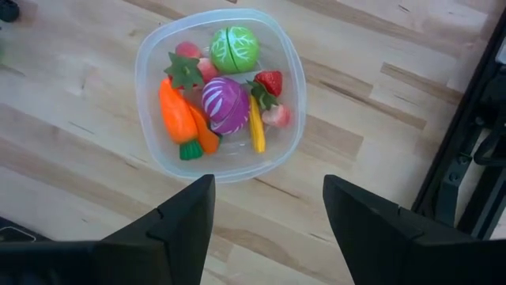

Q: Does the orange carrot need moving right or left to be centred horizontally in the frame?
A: Right
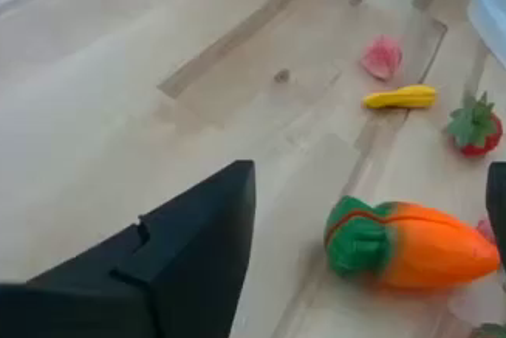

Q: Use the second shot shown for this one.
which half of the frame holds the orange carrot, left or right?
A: Right
